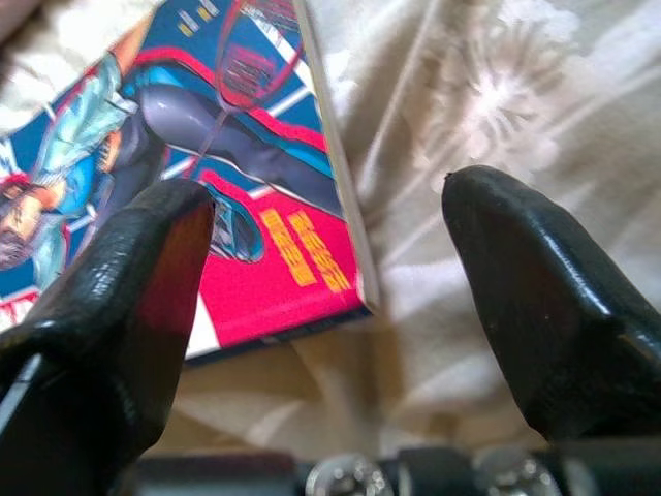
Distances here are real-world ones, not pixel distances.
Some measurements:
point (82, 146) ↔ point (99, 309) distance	0.178 meters
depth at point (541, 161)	0.113 meters
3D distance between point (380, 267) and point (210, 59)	0.114 meters
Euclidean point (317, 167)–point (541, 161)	0.067 meters
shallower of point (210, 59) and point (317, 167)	point (317, 167)
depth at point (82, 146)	0.198 meters
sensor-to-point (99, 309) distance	0.054 meters
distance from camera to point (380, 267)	0.126 meters
